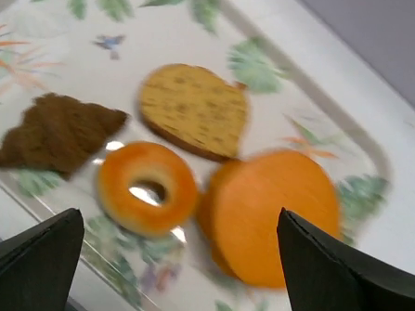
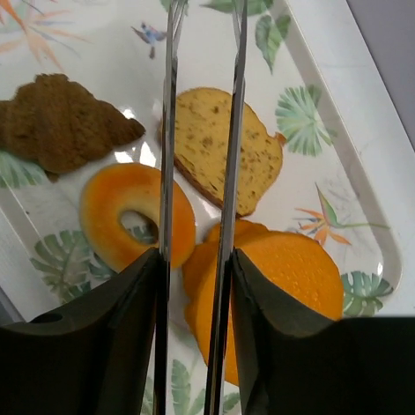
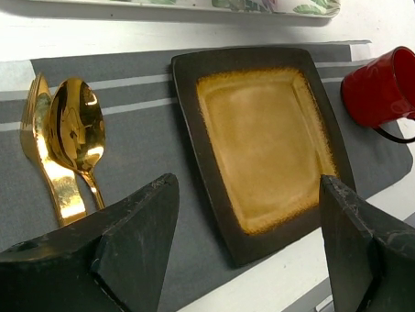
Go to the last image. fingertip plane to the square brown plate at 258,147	14.8 cm.
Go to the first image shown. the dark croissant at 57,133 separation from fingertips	19.8 cm.
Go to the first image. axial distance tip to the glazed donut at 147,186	12.6 cm.
